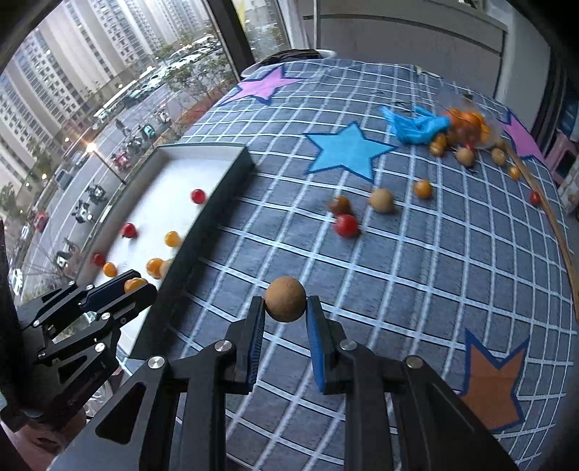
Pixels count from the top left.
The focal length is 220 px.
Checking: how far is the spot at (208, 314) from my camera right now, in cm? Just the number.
20.8
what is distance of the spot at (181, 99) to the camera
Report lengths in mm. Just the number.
1867
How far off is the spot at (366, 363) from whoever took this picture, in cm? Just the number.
6.9
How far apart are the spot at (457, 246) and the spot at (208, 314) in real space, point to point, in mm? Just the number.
265
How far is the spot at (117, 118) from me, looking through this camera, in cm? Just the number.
143.9
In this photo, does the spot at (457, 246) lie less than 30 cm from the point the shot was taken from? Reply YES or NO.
YES
